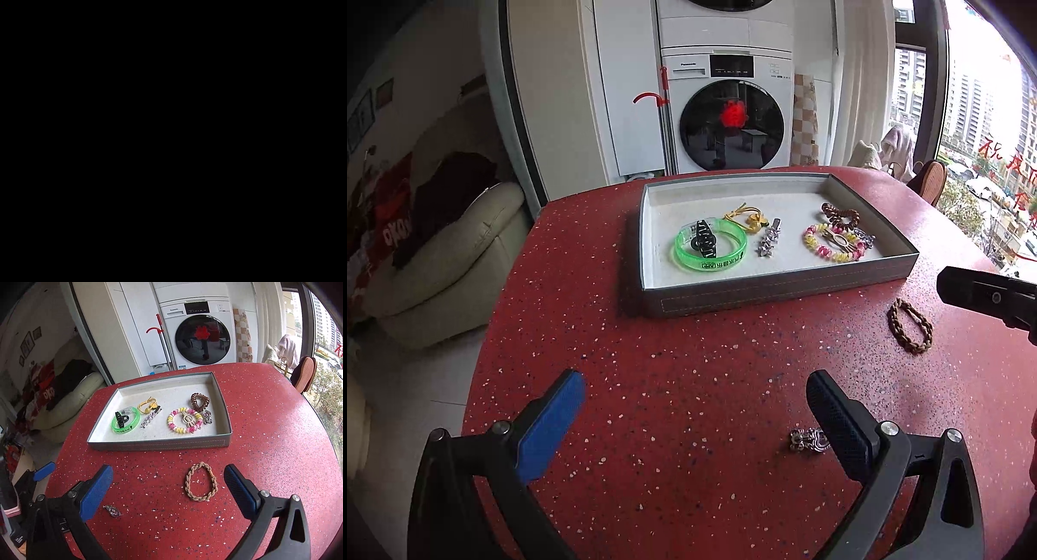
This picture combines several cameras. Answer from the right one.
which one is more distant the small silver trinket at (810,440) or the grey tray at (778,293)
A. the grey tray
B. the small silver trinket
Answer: A
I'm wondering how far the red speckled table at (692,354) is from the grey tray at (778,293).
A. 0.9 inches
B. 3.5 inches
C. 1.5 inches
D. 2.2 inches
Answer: B
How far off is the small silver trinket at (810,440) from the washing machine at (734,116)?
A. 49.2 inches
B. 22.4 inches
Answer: A
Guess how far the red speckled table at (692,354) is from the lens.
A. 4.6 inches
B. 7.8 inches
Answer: B
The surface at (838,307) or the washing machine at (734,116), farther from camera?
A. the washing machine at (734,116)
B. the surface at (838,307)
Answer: A
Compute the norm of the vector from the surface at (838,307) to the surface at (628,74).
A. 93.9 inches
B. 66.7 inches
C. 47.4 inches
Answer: C
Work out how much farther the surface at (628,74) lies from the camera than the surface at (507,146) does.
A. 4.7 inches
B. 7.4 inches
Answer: A
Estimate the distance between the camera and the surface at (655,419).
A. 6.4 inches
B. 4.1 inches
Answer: A
